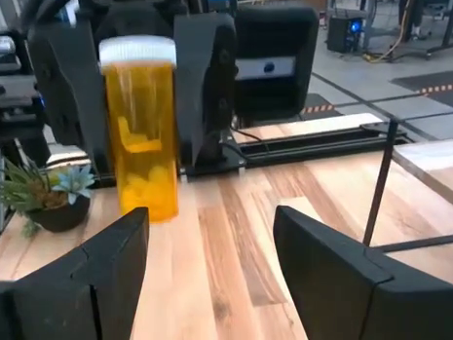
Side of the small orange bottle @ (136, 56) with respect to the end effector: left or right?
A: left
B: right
A
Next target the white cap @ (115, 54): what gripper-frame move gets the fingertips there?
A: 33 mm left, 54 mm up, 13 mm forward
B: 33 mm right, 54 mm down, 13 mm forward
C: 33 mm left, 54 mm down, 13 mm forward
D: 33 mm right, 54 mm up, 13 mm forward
A
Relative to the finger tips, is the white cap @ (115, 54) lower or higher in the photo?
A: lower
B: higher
B
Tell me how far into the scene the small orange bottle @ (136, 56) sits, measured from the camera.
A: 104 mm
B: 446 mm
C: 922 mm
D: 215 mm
A
